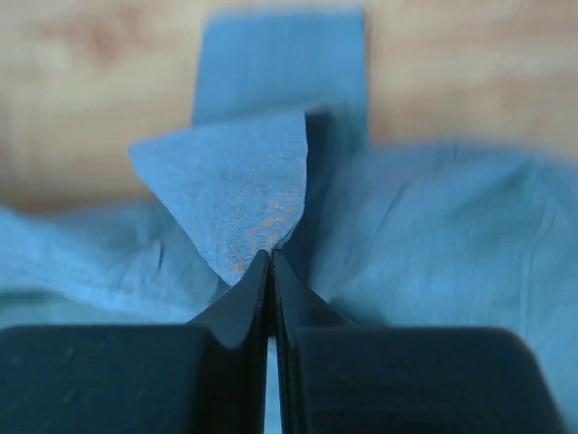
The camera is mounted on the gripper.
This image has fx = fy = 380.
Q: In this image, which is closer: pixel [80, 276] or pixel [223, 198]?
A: pixel [223, 198]
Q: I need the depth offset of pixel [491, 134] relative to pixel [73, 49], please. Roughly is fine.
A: -7 cm
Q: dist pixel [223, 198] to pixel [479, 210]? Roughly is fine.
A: 16 cm
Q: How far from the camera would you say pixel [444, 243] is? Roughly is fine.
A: 25 cm
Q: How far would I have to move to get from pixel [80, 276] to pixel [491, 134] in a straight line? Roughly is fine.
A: 31 cm
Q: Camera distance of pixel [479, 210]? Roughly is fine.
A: 25 cm
